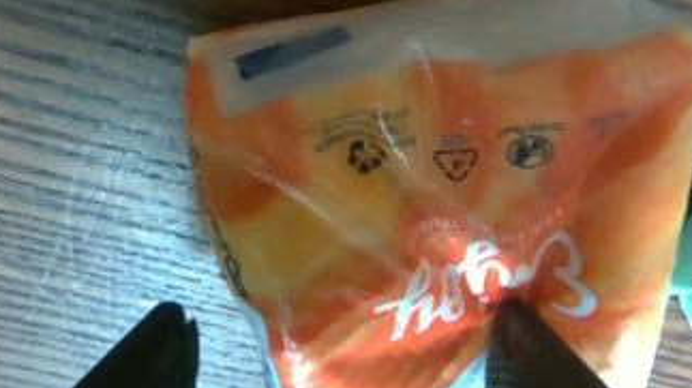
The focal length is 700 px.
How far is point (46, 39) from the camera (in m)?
0.089
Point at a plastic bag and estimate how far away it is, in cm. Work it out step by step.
Position in the image: (446, 133)
Edge pixels: (225, 269), (687, 197)
Apparent size = √((687 − 225)² + (269 − 197)²) = 468 px
Real size ≈ 5.4 cm
Distance from the camera = focal length × real size ÷ apparent size = 700 × 5.4 ÷ 468 = 8.1 cm
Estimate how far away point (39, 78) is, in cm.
9.2
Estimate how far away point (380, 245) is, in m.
0.075
